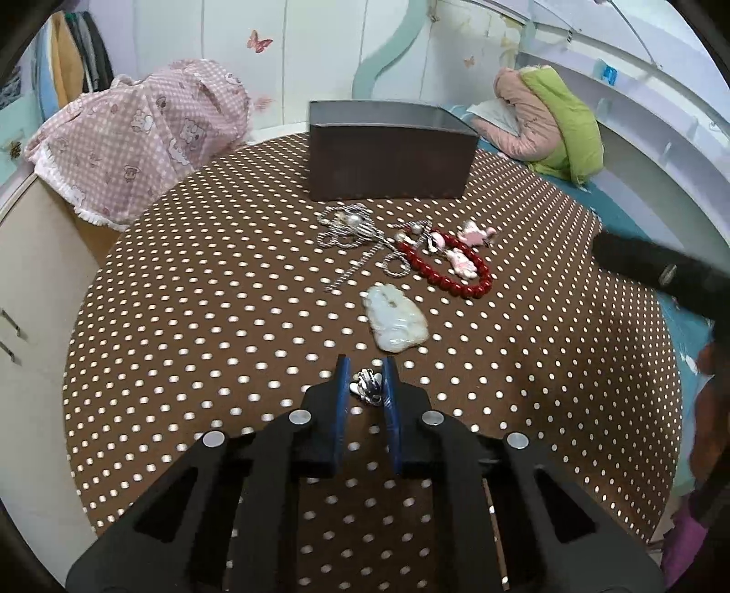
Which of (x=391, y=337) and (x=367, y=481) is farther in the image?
(x=391, y=337)

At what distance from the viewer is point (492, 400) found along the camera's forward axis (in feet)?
0.417

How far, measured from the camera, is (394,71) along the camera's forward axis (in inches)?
46.31

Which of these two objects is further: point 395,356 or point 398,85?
point 398,85

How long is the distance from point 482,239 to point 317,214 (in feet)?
0.422

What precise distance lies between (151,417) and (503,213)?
1.028 ft

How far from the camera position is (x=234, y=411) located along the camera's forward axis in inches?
4.51

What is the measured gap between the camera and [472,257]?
187mm

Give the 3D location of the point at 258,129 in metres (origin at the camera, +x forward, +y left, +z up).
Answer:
(1.199, 0.550, 0.850)

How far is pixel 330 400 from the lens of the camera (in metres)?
0.082

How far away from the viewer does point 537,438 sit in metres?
0.112

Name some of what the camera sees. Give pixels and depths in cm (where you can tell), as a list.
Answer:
- ring (366, 387)
- box (388, 155): 20.1 cm

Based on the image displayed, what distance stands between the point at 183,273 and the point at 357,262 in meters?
0.123

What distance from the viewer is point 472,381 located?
13.4 cm

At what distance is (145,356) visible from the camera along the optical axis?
0.124 meters

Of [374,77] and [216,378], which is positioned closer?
[216,378]

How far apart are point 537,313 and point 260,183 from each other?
261 mm

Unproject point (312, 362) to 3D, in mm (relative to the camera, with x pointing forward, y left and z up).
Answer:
(135, 26, -34)
